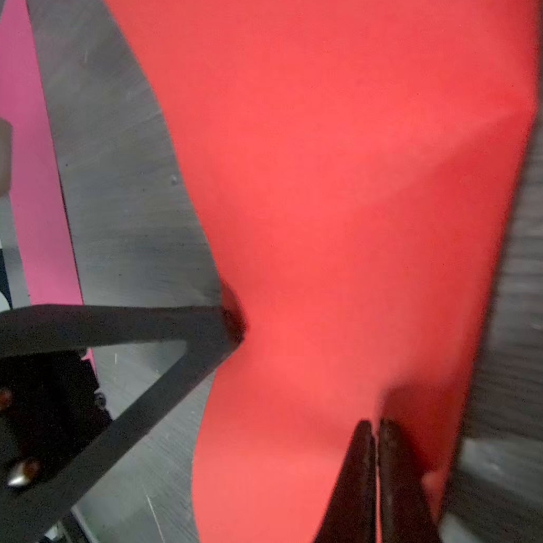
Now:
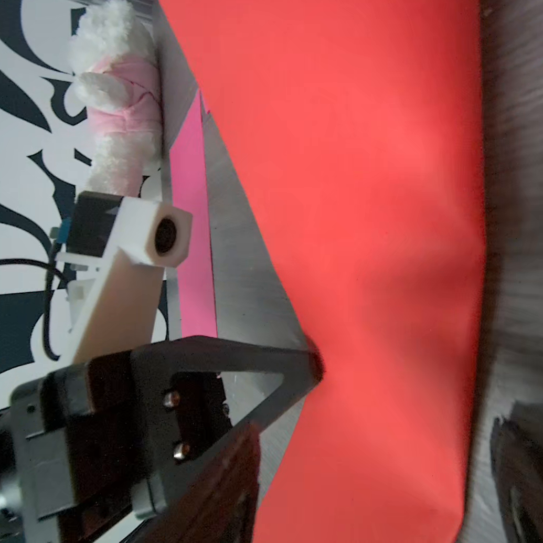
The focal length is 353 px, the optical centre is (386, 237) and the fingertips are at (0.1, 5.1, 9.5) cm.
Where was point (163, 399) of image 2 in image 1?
out of view
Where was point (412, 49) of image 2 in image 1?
out of view
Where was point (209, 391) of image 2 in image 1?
[67, 379]
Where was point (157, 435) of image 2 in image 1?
out of view
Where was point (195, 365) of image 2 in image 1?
[34, 345]
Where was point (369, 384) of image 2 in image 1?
[322, 333]
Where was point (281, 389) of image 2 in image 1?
[185, 360]
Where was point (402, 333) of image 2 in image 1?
[377, 263]
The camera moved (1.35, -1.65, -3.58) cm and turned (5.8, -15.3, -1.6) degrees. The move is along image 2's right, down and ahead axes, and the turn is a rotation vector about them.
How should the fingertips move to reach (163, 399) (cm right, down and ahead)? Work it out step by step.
Same point in image 1: out of view, so can't triangulate
Depth ≈ 15.6 cm
Right of the camera ≈ -9.9 cm
Down from the camera ≈ 6.7 cm
From the fingertips = (right, down, depth) - fingertips = (-9.9, 6.7, 15.6) - (0.1, 5.1, 9.5) = (-10.0, 1.6, 6.1) cm
Between the fingers? no
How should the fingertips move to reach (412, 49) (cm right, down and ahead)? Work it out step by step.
Same point in image 1: out of view, so can't triangulate
Depth ≈ 8.8 cm
Right of the camera ≈ 0.6 cm
Down from the camera ≈ -4.4 cm
From the fingertips = (right, down, depth) - fingertips = (0.6, -4.4, 8.8) - (0.1, 5.1, 9.5) = (0.5, -9.5, -0.7) cm
Between the fingers? no
